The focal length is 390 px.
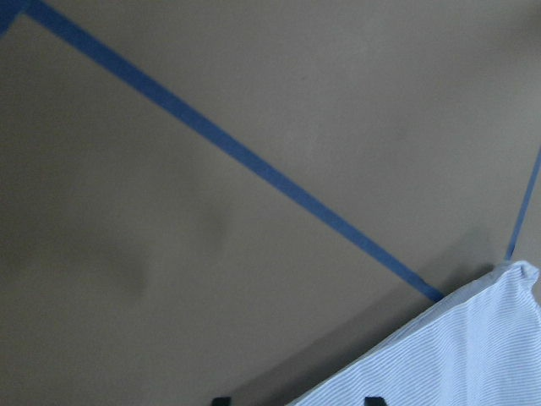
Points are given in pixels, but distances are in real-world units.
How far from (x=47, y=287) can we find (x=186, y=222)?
63 mm

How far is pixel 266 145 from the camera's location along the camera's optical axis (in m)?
0.208

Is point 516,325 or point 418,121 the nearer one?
point 418,121

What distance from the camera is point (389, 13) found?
25.2cm

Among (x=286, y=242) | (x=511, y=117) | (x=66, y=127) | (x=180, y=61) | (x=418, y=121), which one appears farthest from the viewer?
(x=511, y=117)

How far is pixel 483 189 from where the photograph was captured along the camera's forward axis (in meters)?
0.310

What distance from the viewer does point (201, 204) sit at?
0.191 metres

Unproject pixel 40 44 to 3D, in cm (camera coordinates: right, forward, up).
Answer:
(-9.2, 15.7, 6.4)

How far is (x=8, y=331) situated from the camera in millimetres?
156

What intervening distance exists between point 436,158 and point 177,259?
19.6 cm

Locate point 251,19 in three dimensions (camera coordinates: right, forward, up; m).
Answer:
(-0.010, 0.202, 0.096)

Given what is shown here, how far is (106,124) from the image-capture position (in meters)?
0.170

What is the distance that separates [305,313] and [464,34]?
0.773ft

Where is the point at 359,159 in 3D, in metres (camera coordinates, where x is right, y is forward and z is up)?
(0.054, 0.241, 0.028)

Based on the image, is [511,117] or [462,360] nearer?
[462,360]

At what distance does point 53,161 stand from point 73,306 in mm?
62

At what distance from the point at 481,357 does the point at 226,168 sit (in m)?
0.271

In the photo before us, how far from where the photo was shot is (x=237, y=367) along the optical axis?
20.8cm

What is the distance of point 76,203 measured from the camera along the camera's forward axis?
16.6 centimetres

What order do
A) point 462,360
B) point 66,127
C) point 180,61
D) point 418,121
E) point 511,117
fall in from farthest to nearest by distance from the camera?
point 511,117, point 462,360, point 418,121, point 180,61, point 66,127

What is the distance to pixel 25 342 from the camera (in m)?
0.159

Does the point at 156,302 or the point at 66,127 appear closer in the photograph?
the point at 66,127

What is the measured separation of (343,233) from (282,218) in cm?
4.5
